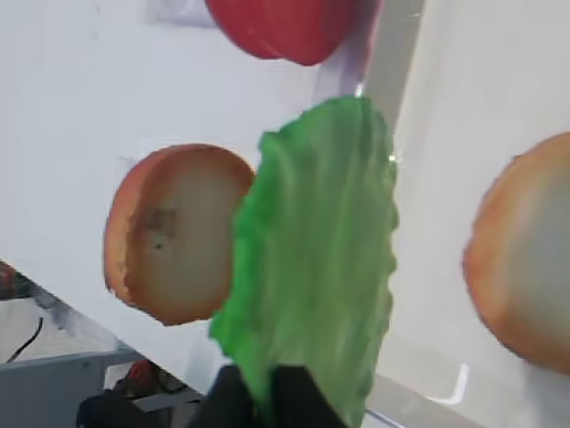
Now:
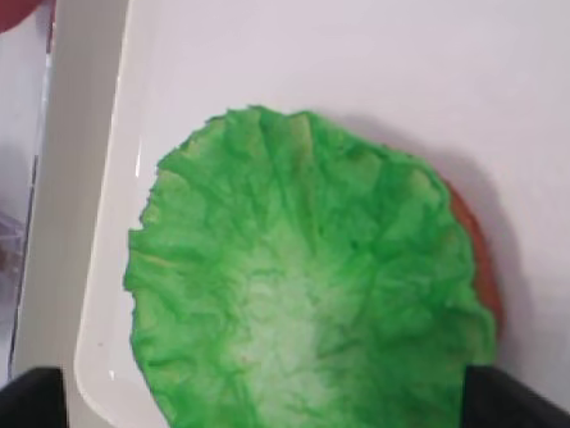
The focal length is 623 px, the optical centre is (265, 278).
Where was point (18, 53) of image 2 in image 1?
[311, 81]
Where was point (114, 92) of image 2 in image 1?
[405, 103]
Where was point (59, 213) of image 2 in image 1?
hidden
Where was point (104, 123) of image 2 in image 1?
[395, 127]
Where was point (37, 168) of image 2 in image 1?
hidden
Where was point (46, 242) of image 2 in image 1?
hidden
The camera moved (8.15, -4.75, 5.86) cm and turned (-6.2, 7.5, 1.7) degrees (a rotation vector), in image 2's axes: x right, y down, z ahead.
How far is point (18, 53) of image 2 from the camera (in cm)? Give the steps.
In image 1: (311, 81)
Lens distortion: small
With the camera's turn undone = (311, 81) rotated by (6.2, -7.5, -1.7) degrees = (222, 4)
Parallax in x = 222 − 18 = 204 px
Pixels from centre = 222 − 265 = -43 px
Depth = (focal length × move right − pixels from centre × move ahead) / parallax = (623 × 8.15 − (-43) × 5.86) / 204 = (5077.45 − (-251.98)) / 204 = 5329.43 / 204 = 26.1 cm
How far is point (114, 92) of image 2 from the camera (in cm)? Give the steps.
In image 1: (405, 103)
Lens distortion: small
With the camera's turn undone = (405, 103) rotated by (6.2, -7.5, -1.7) degrees = (319, 29)
Parallax in x = 319 − 114 = 205 px
Pixels from centre = 319 − 265 = 54 px
Depth = (focal length × move right − pixels from centre × move ahead) / parallax = (623 × 8.15 − 54 × 5.86) / 205 = (5077.45 − 316.44) / 205 = 4761.01 / 205 = 23.2 cm
